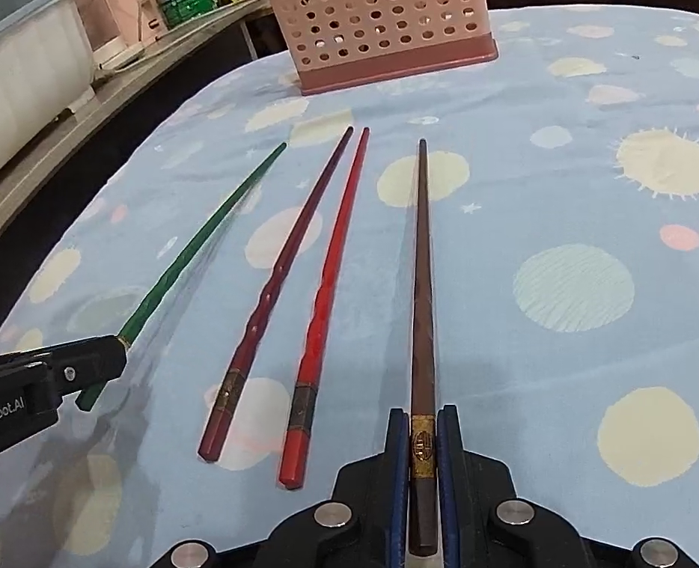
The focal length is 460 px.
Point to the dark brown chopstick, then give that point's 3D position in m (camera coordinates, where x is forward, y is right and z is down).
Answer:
[422,286], at (0.184, 0.029, 0.001)

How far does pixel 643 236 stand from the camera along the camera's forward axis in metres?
0.171

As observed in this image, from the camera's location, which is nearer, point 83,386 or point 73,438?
point 83,386

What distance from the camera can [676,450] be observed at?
0.110 metres

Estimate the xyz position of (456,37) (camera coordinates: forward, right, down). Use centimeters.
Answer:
(34.8, 8.3, -21.2)

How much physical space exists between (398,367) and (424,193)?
0.339ft

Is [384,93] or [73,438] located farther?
[384,93]

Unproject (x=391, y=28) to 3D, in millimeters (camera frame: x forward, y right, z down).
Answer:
(351, 28, -217)

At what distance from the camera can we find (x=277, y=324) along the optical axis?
20.8cm

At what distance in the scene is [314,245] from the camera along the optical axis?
0.239 m

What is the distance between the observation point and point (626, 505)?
0.106m

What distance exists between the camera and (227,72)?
0.838 metres

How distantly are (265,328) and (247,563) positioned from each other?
0.477 feet

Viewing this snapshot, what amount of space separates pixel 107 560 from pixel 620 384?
21.2cm

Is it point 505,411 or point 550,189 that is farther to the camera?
point 550,189

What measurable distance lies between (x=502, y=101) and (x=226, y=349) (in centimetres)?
23.6

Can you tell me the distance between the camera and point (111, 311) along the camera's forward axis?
0.268m

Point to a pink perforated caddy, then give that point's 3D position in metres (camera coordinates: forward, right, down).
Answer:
(377,8), at (0.340, 0.015, -0.230)

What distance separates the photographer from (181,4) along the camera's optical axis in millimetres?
840
